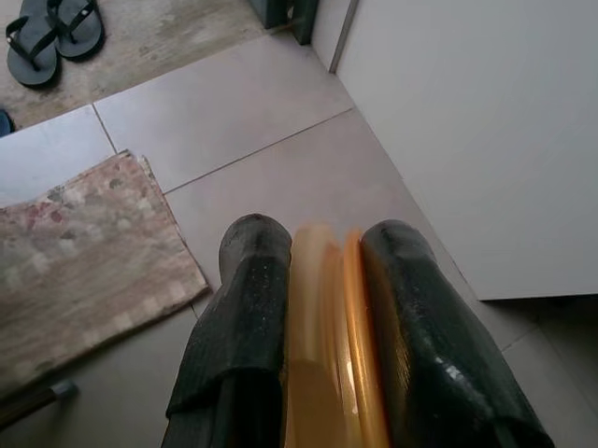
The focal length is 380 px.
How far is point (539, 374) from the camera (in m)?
0.812
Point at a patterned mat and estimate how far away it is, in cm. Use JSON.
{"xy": [85, 253], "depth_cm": 70.1}
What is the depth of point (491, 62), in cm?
46.6
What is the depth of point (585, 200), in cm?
44.6
